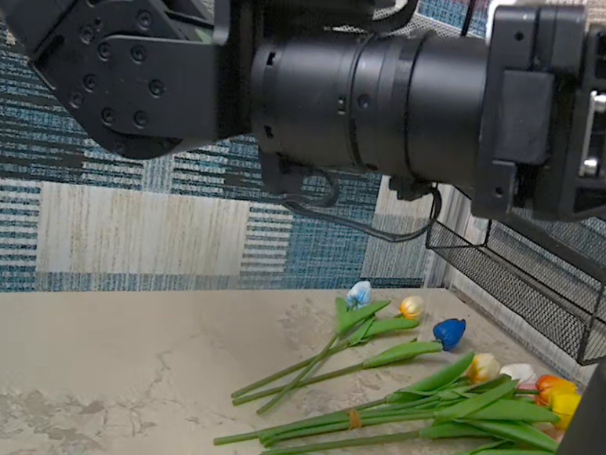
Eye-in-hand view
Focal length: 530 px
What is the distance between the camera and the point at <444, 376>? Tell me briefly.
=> 56.1 centimetres.
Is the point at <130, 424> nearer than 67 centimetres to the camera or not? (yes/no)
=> Yes.
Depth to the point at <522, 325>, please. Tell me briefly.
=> Estimated at 75.2 centimetres.
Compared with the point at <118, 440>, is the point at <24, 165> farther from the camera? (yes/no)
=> Yes.
